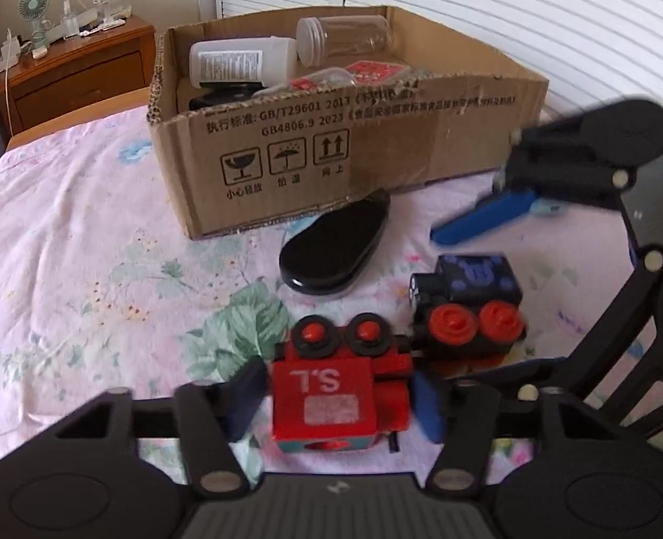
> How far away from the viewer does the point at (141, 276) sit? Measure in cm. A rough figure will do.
19 cm
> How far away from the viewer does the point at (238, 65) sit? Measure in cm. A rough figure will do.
28 cm
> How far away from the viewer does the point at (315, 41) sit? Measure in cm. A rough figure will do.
34 cm
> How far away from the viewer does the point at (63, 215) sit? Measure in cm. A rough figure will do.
23 cm
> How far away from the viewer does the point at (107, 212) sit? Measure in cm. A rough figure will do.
23 cm
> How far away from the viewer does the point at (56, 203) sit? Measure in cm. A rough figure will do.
23 cm
